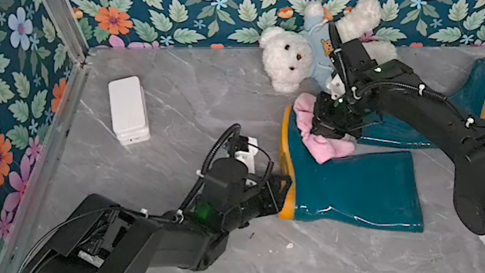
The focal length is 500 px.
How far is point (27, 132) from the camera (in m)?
1.056
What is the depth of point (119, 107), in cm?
105.7
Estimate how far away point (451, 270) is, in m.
0.887
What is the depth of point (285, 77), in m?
1.112
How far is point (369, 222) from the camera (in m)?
0.921
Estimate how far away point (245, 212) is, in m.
0.809
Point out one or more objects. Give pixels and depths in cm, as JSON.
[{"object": "white rectangular box", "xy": [127, 96], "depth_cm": 107.5}]
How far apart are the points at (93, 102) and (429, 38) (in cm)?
81.8
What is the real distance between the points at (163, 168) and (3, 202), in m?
0.308
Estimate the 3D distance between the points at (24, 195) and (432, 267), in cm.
82.7
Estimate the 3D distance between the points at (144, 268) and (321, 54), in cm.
70.4
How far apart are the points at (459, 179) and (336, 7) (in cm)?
63.7
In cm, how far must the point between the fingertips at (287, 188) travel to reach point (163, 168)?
27.0
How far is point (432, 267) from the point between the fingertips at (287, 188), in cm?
29.7
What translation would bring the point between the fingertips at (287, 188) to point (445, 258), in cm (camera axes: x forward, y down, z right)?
-3.7, 12.0, 28.8
